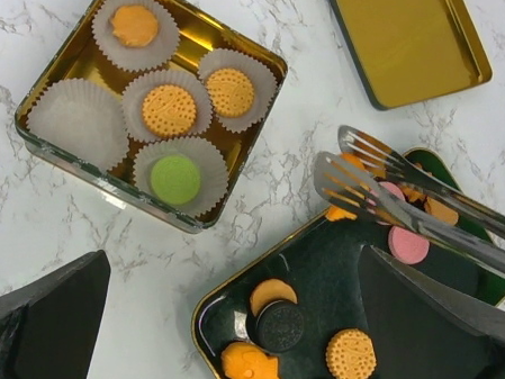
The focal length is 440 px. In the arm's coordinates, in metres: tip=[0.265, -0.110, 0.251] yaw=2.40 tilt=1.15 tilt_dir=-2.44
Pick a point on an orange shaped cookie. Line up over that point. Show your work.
Orange shaped cookie: at (253, 369)
Spot straight below the gripper: (155, 295)
Offset right in the picture ≈ 0.081 m
Offset up in the picture ≈ -0.060 m
Picture right, in the arm's axes = (cos(yaw), sin(yaw)) = (cos(2.40), sin(2.40)) = (-0.737, 0.675)
Picture up, in the arm's axes = (-sin(yaw), cos(yaw)) = (-0.675, -0.737)
Move = offset right × picture right + offset up × picture up = 0.081 × (-0.737, 0.675) + (-0.060) × (-0.675, -0.737) = (-0.019, 0.099) m
New position = tip + move = (0.265, -0.110) + (-0.019, 0.099) = (0.246, -0.011) m
Length of the move = √((-0.019)² + 0.099²) = 0.101 m
Already lined up (within 0.02 m)? 0.101 ≥ 0.02, so no
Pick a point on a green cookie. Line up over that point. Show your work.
Green cookie: at (176, 180)
Spot straight below the gripper: (155, 295)
Offset right in the picture ≈ 0.011 m
Offset up in the picture ≈ 0.097 m
Picture right, in the arm's axes = (cos(yaw), sin(yaw)) = (cos(2.40), sin(2.40)) = (-0.737, 0.675)
Picture up, in the arm's axes = (-sin(yaw), cos(yaw)) = (-0.675, -0.737)
Move = offset right × picture right + offset up × picture up = 0.011 × (-0.737, 0.675) + 0.097 × (-0.675, -0.737) = (-0.074, -0.064) m
New position = tip + move = (0.265, -0.110) + (-0.074, -0.064) = (0.191, -0.174) m
Length of the move = √((-0.074)² + (-0.064)²) = 0.098 m
Already lined up (within 0.02 m)? 0.098 ≥ 0.02, so no
